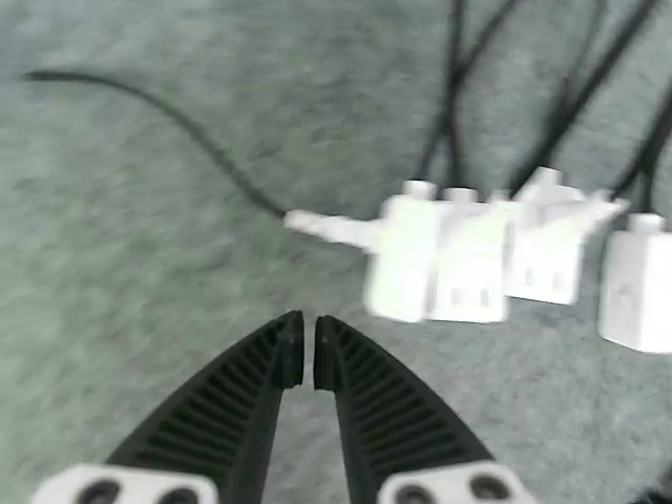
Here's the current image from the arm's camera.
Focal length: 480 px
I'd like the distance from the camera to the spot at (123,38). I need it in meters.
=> 0.198
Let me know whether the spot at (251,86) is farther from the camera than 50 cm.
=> no
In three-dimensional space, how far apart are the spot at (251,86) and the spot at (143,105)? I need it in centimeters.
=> 4.6
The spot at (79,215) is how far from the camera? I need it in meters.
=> 0.203
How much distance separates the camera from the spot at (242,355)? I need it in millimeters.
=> 111
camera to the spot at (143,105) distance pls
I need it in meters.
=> 0.201
